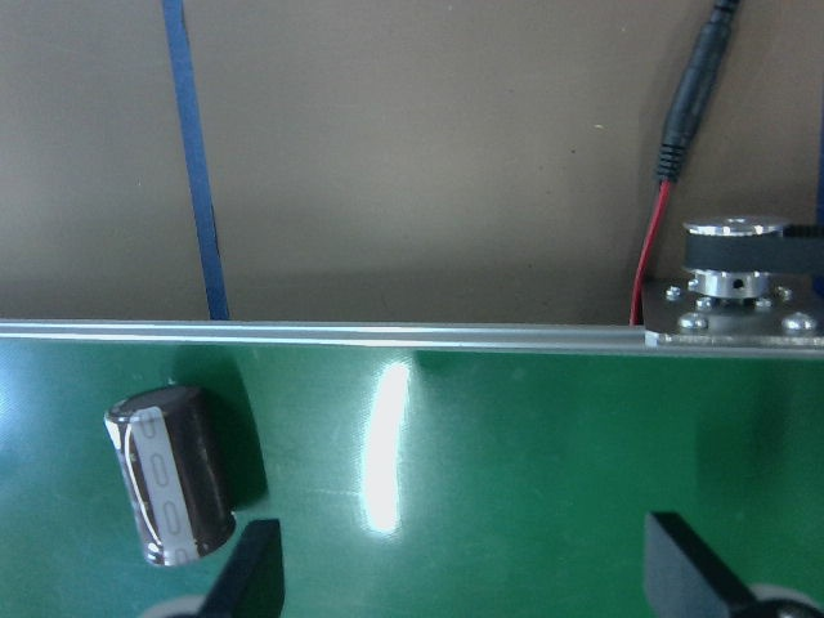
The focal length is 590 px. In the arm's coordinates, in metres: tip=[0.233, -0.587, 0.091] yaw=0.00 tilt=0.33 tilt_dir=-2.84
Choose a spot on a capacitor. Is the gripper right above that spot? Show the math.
Capacitor: pixel (159, 428)
Where the gripper would land: (478, 488)
Error right in the picture ≈ -0.096 m
Error up in the picture ≈ 0.018 m
Picture right, in the arm's axes = (cos(yaw), sin(yaw)) = (cos(0.00), sin(0.00)) = (1.000, 0.000)
Picture up, in the arm's axes = (-sin(yaw), cos(yaw)) = (0.000, 1.000)
Move = error right × picture right + error up × picture up = -0.096 × (1.000, 0.000) + 0.018 × (0.000, 1.000) = (-0.096, 0.018) m
New position = tip + move = (0.233, -0.587) + (-0.096, 0.018) = (0.137, -0.569) m
Distance to move = √((-0.096)² + 0.018²) = 0.098 m
Lined up (within 0.02 m)? 0.098 ≥ 0.02, so no
